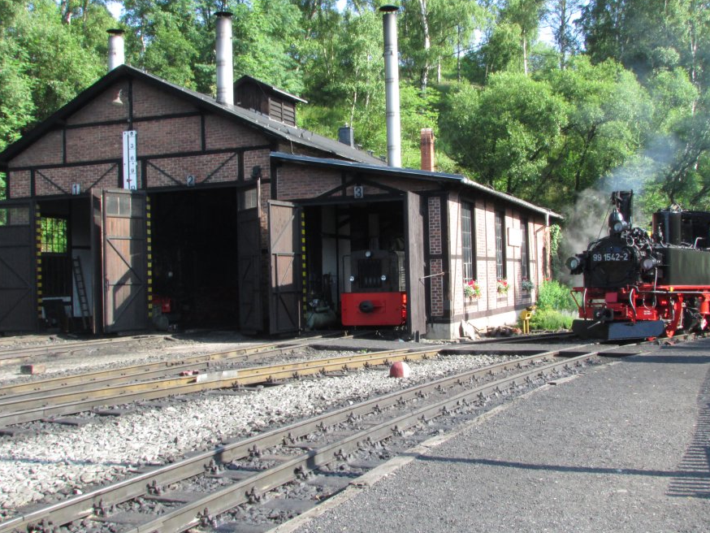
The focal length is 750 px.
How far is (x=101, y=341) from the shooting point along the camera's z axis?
1722 cm

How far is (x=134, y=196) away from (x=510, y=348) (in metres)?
10.8

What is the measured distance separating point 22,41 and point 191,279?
53.2ft

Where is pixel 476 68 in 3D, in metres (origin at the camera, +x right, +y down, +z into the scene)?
(8.97, -14.61, 55.19)

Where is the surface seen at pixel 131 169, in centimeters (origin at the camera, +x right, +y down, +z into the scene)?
(-610, -264, 2036)

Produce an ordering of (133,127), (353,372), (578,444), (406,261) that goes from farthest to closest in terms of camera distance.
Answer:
(133,127), (406,261), (353,372), (578,444)

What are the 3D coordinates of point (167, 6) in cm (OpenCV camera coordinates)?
(-1040, -1442, 4146)

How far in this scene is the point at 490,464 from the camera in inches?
233

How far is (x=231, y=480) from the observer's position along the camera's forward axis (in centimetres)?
544

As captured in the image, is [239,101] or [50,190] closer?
[50,190]

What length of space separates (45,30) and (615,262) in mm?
26566

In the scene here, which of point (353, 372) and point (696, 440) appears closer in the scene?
point (696, 440)

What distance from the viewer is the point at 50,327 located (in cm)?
2157

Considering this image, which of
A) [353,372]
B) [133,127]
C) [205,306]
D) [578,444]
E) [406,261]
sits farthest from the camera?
[205,306]

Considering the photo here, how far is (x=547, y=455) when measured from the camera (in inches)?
243

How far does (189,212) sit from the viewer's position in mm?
24397

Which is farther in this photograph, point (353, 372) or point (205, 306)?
point (205, 306)

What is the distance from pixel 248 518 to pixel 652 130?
98.5ft

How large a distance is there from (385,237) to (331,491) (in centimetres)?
1808

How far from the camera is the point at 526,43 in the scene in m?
54.8

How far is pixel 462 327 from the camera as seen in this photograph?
59.2 feet

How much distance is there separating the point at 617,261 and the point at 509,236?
6.41 meters

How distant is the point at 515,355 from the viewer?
13.5 meters
